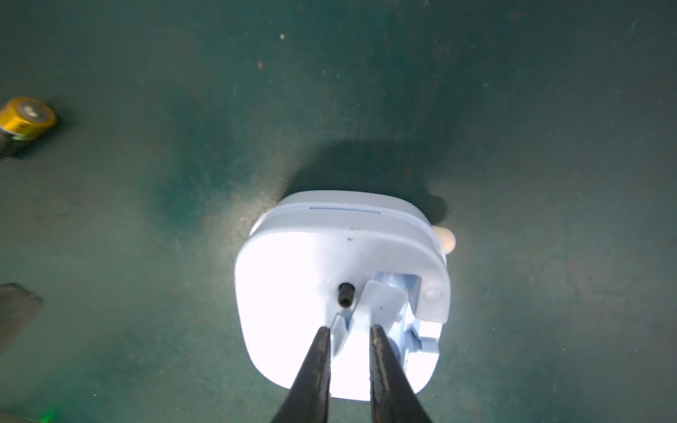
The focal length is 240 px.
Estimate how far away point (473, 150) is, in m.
0.11
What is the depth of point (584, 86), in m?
0.10
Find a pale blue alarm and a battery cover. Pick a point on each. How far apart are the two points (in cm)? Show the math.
Pale blue alarm: at (300, 279), depth ≈ 10.1 cm
Battery cover: at (381, 296), depth ≈ 10.0 cm
Gap across the image ≈ 3.5 cm
Depth gap = 10.1 - 10.0 = 0.1 cm
Distance = √(gap across the image² + depth gap²) = √(3.5² + 0.1²) = 3.5 cm
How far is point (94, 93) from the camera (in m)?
0.12
